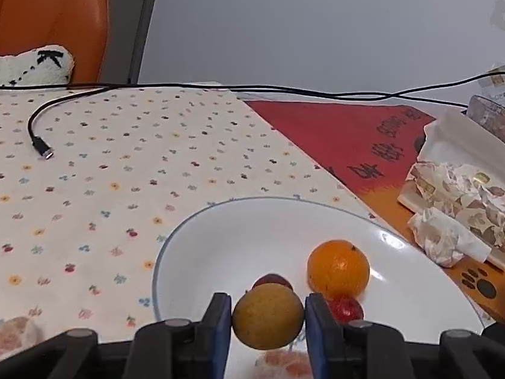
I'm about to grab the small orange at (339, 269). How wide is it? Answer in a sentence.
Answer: The estimated width of the small orange at (339, 269) is 4.1 centimetres.
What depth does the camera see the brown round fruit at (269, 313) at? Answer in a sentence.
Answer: In this image, the depth of the brown round fruit at (269, 313) is roughly 14.4 centimetres.
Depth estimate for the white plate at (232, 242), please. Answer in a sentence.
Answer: In this image, the depth of the white plate at (232, 242) is roughly 28.6 centimetres.
